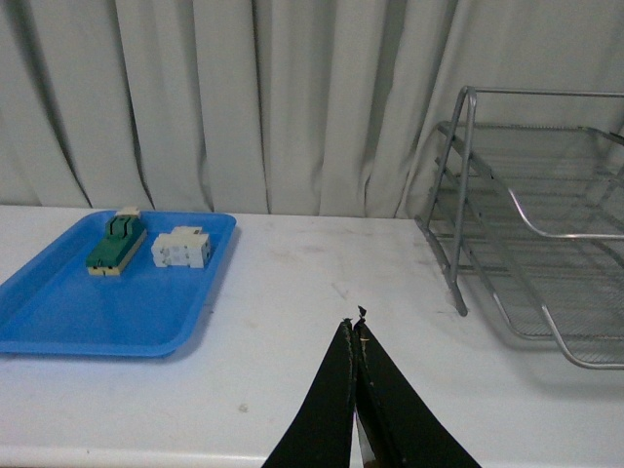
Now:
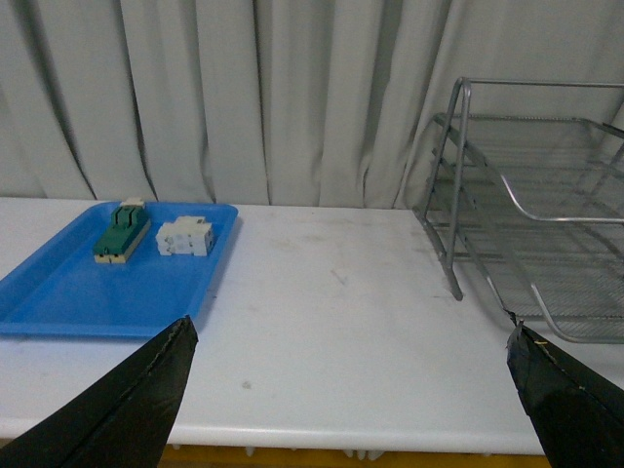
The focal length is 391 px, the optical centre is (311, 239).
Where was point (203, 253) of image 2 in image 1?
[199, 266]
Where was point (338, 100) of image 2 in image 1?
[339, 108]
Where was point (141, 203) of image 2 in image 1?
[137, 212]
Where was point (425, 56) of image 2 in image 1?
[429, 63]
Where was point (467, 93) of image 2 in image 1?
[472, 102]
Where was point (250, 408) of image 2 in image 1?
[246, 433]
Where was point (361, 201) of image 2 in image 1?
[362, 210]
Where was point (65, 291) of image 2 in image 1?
[57, 305]
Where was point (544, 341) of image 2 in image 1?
on the gripper
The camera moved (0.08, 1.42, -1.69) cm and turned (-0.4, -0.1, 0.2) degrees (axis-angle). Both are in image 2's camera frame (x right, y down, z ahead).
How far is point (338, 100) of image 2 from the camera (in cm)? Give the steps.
Same point in image 1: (339, 108)
Lens distortion: small
Without the rotation = (339, 108) rotated by (0.4, 0.1, -0.2) degrees = (339, 105)
Disparity in y = 105 - 100 = 5 px, too small to triangulate
Depth by eye: about 64.1 cm
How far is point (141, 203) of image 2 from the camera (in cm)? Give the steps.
Same point in image 1: (137, 212)
Lens distortion: small
Without the rotation = (137, 212) rotated by (0.4, 0.1, -0.2) degrees = (138, 210)
Disparity in y = 210 - 203 = 7 px, too small to triangulate
Depth by eye: about 66.9 cm
